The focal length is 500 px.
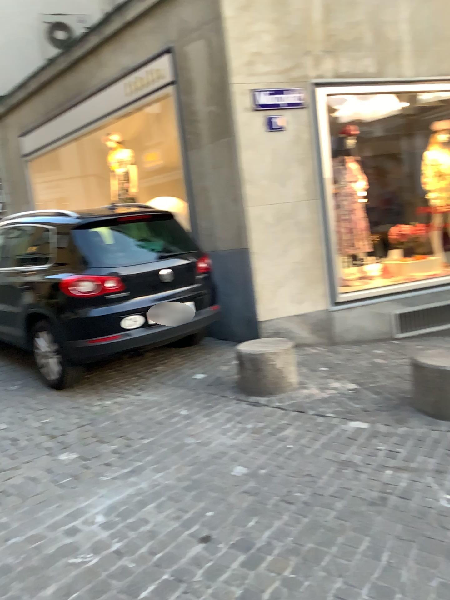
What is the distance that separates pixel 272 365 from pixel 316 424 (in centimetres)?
70

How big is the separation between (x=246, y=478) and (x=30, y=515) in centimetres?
116

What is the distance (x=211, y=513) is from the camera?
253 centimetres

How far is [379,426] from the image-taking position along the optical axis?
344cm

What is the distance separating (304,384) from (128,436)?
1634 mm

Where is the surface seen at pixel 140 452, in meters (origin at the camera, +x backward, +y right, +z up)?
(-3.23, -0.54, -1.03)

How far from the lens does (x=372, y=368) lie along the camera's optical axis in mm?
4672

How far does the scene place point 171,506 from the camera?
2.61 m

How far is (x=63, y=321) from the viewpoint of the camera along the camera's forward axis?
14.5 feet

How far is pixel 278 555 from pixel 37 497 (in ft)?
4.56

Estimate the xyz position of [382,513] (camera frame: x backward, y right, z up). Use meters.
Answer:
(-2.46, 0.78, -1.08)

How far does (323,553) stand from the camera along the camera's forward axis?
2.18 metres

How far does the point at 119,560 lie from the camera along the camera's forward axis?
2189mm

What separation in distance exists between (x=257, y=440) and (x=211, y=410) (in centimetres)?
66

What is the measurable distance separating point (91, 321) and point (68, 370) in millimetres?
617

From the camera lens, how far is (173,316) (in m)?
4.68

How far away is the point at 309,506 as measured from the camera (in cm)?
255

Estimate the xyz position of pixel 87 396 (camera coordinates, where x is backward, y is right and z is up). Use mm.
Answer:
(-4387, -1207, -903)
